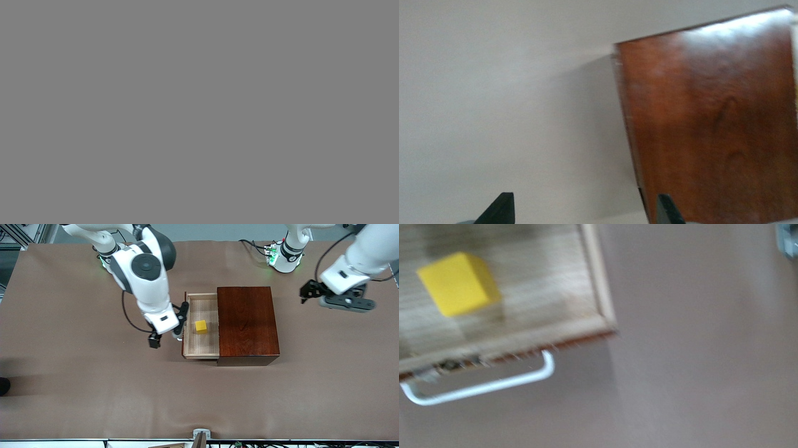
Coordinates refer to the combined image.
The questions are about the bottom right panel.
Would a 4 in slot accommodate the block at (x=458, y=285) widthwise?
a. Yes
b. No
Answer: a
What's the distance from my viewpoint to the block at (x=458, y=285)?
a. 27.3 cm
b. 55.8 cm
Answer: a
